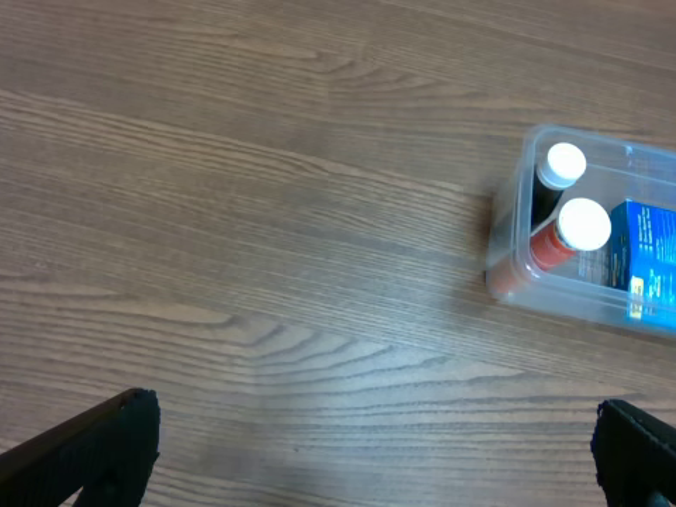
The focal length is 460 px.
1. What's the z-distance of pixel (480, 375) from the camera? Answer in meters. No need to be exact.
Around 0.38 m
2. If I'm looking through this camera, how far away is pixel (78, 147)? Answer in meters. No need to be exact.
Around 0.43 m
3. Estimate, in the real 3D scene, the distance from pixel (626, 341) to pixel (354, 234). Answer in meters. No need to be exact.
Around 0.27 m
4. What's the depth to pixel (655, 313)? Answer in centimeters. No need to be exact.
Around 33 cm
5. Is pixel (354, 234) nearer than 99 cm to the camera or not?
Yep
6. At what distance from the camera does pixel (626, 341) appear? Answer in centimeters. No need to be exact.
Around 40 cm
